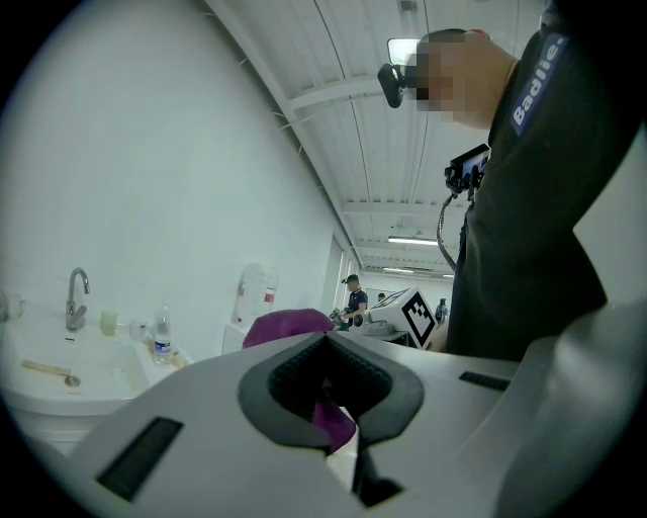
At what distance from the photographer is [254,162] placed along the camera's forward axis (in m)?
1.06

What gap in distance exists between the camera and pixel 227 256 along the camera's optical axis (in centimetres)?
96.3

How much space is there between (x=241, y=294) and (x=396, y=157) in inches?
86.04

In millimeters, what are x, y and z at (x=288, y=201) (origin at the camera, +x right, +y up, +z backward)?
(-371, 602, -1559)

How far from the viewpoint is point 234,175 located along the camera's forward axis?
3.003 ft

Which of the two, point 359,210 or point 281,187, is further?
point 359,210

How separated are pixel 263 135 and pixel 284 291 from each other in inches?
61.13

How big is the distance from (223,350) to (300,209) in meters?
1.61

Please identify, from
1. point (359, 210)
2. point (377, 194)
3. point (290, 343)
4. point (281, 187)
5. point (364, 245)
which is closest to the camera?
point (290, 343)

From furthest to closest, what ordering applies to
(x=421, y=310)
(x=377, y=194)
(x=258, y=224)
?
1. (x=377, y=194)
2. (x=258, y=224)
3. (x=421, y=310)

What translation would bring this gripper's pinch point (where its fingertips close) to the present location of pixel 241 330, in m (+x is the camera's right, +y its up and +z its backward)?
(-0.556, -0.431, -0.782)

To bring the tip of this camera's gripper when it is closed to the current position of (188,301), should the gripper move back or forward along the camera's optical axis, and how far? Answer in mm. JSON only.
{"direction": "forward", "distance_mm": 597}

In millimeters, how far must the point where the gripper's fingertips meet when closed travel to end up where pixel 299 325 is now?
36

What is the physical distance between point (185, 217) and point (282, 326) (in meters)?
0.95

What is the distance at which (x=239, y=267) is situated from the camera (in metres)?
1.06

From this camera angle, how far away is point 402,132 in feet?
4.02

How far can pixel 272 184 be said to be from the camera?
1.29 metres

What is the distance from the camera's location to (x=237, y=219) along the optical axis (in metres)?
1.00

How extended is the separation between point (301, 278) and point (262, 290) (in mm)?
970

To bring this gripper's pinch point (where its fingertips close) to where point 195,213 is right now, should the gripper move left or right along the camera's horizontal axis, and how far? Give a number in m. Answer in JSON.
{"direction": "left", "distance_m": 0.751}

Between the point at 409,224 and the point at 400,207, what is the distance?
2.542ft

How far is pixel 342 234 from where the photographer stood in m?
3.52

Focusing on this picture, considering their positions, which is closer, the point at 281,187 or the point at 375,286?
the point at 281,187

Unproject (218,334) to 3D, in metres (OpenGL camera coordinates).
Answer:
(-0.738, -0.542, -0.892)

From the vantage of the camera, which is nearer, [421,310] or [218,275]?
[421,310]

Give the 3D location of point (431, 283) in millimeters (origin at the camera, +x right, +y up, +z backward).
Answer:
(3848, -924, -4751)

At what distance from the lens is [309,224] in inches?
80.73
